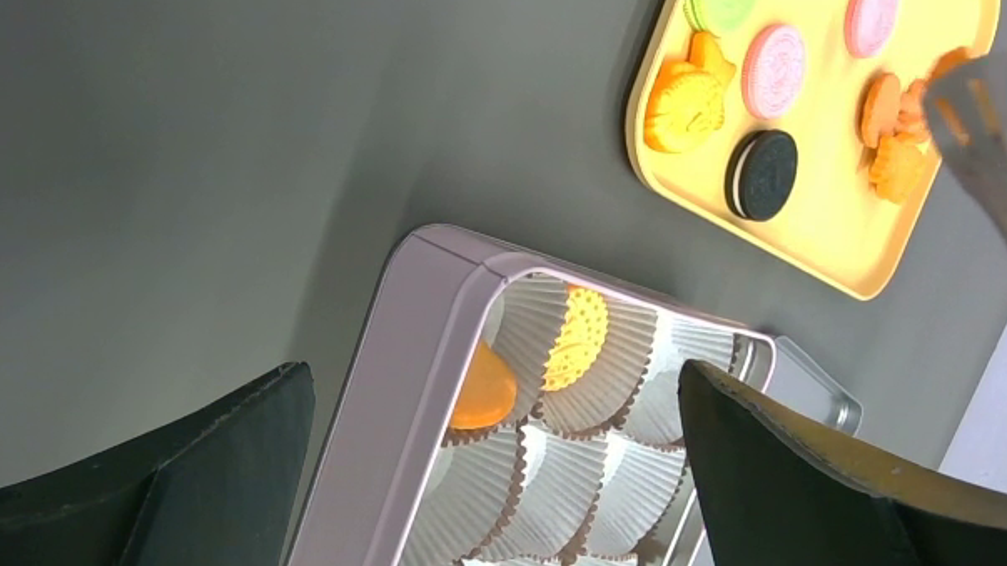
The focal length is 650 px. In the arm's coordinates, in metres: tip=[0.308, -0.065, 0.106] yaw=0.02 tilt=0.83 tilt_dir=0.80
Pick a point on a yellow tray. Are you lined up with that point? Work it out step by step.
Yellow tray: pixel (835, 229)
Going straight down, the gripper lands at: (327, 281)
Offset right in the picture ≈ 0.338 m
Offset up in the picture ≈ -0.031 m, after correcting for the viewing angle (in raw pixels, the point is above the landing spot)
Picture right, in the arm's axes = (cos(yaw), sin(yaw)) = (cos(0.02), sin(0.02)) = (1.000, 0.020)
Picture up, in the arm's axes = (-sin(yaw), cos(yaw)) = (-0.020, 1.000)
Move = offset right × picture right + offset up × picture up = 0.338 × (1.000, 0.020) + (-0.031) × (-0.020, 1.000) = (0.339, -0.024) m
New position = tip + move = (0.308, -0.065) + (0.339, -0.024) = (0.647, -0.089) m
Length of the move = √(0.339² + (-0.024)²) = 0.340 m
Lined up (within 0.02 m)? 0.340 ≥ 0.02, so no
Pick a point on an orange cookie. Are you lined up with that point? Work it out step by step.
Orange cookie: pixel (879, 116)
Going straight down, the gripper lands at: (327, 281)
Offset right in the picture ≈ 0.347 m
Offset up in the picture ≈ 0.040 m
Picture right, in the arm's axes = (cos(yaw), sin(yaw)) = (cos(0.02), sin(0.02)) = (1.000, 0.020)
Picture up, in the arm's axes = (-sin(yaw), cos(yaw)) = (-0.020, 1.000)
Move = offset right × picture right + offset up × picture up = 0.347 × (1.000, 0.020) + 0.040 × (-0.020, 1.000) = (0.346, 0.047) m
New position = tip + move = (0.308, -0.065) + (0.346, 0.047) = (0.654, -0.018) m
Length of the move = √(0.346² + 0.047²) = 0.349 m
Lined up (within 0.02 m)? 0.349 ≥ 0.02, so no
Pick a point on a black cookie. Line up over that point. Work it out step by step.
Black cookie: pixel (760, 174)
Going straight down, the gripper lands at: (327, 281)
Offset right in the picture ≈ 0.225 m
Offset up in the picture ≈ 0.016 m
Picture right, in the arm's axes = (cos(yaw), sin(yaw)) = (cos(0.02), sin(0.02)) = (1.000, 0.020)
Picture up, in the arm's axes = (-sin(yaw), cos(yaw)) = (-0.020, 1.000)
Move = offset right × picture right + offset up × picture up = 0.225 × (1.000, 0.020) + 0.016 × (-0.020, 1.000) = (0.225, 0.021) m
New position = tip + move = (0.308, -0.065) + (0.225, 0.021) = (0.533, -0.044) m
Length of the move = √(0.225² + 0.021²) = 0.226 m
Lined up already (within 0.02 m)? 0.226 ≥ 0.02, so no
